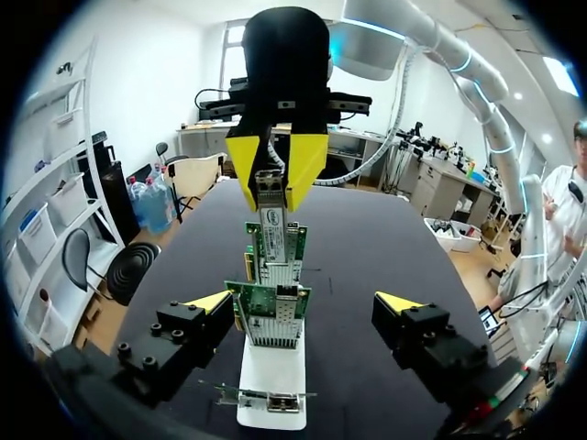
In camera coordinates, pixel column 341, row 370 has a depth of one hundred ninety-eight millimetres.
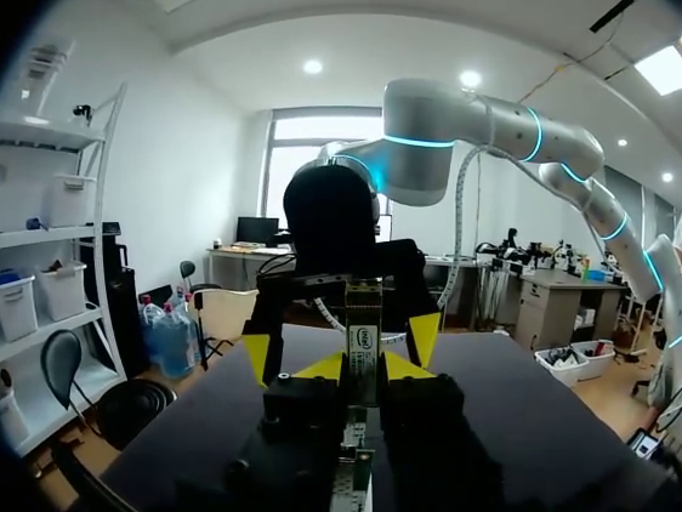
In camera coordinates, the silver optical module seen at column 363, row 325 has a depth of one hundred five millimetres.
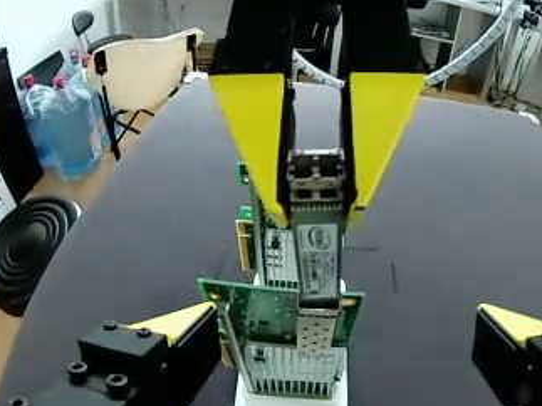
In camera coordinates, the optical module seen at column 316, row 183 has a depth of one hundred seventeen millimetres.
